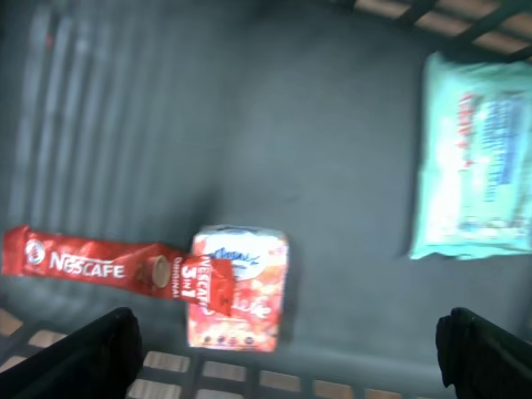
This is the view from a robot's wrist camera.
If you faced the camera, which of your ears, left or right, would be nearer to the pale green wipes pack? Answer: left
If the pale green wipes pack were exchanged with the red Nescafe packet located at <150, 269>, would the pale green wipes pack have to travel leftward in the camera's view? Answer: yes
